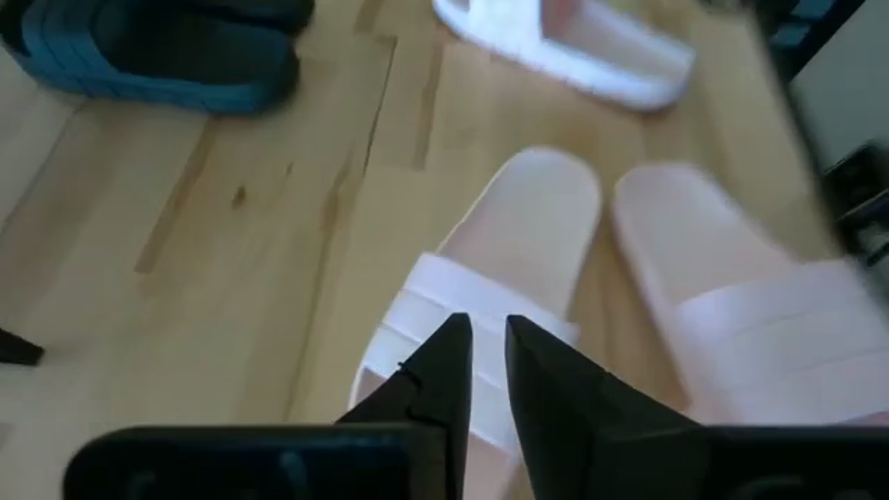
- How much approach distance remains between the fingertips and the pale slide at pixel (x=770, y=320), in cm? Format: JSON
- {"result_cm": 9.7}
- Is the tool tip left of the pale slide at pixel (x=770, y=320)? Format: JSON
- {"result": true}
